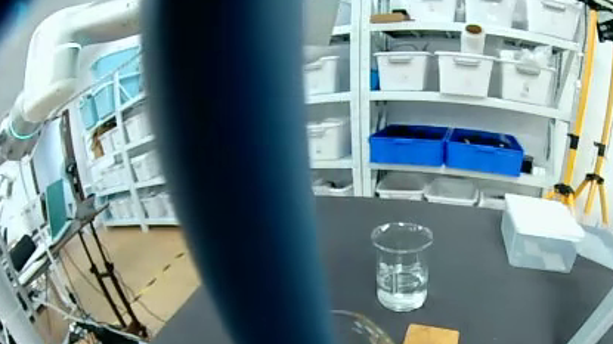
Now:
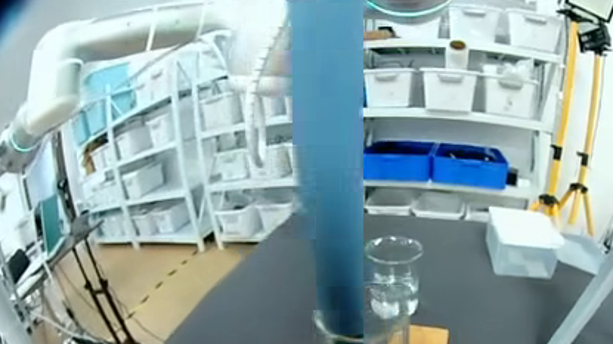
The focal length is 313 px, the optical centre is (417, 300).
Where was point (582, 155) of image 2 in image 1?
[599, 145]
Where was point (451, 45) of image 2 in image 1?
[467, 29]
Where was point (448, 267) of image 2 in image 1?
[460, 257]
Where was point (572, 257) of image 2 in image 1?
[591, 251]
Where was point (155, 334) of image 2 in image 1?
[161, 317]
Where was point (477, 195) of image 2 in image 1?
[492, 182]
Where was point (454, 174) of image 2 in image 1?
[468, 160]
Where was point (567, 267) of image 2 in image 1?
[587, 262]
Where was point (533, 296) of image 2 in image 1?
[550, 290]
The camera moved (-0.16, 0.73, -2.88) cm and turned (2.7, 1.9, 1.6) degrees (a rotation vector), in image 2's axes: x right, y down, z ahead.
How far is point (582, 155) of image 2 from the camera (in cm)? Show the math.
Same point in image 1: (599, 145)
Lens distortion: too large to triangulate
Depth by eye ≈ 151.5 cm
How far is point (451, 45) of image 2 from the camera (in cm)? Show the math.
Same point in image 1: (467, 29)
Lens distortion: too large to triangulate
Depth by eye ≈ 110.2 cm
